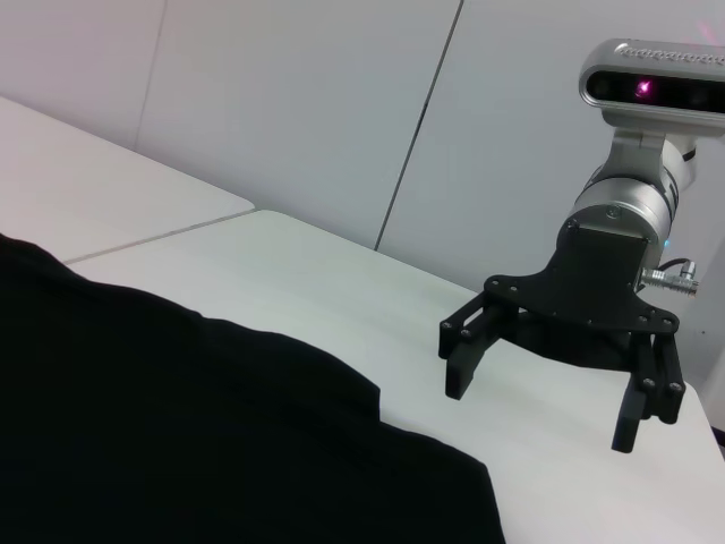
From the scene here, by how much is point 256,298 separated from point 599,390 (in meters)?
0.354

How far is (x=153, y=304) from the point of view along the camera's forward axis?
536 millimetres

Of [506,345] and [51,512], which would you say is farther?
[506,345]

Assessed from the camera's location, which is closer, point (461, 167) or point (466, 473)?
point (466, 473)

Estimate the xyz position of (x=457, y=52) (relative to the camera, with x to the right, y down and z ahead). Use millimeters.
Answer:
(126, -276, 856)

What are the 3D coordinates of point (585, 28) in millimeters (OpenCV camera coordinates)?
(268, -288, 812)

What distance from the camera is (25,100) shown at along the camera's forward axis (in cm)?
104.5

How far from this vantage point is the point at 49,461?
352 millimetres

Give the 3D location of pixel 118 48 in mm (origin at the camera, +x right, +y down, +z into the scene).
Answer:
(-334, -322, 984)

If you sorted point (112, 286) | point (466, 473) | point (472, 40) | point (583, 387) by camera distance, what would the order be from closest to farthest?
point (466, 473), point (112, 286), point (583, 387), point (472, 40)

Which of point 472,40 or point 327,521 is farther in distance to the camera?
point 472,40

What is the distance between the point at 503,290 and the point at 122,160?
2.298 ft

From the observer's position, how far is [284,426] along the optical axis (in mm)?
441

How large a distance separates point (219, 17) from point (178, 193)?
0.829ft

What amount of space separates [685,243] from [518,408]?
37.9 centimetres

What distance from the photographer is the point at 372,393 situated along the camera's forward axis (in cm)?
51.2

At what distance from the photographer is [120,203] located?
0.769m

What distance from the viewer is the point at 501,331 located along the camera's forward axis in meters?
0.387

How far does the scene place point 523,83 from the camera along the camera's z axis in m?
0.842

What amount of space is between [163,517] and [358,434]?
0.501ft

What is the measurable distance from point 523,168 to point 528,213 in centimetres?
5.7

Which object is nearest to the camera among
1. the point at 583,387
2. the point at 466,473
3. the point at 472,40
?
the point at 466,473

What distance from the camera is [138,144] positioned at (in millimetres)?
1010
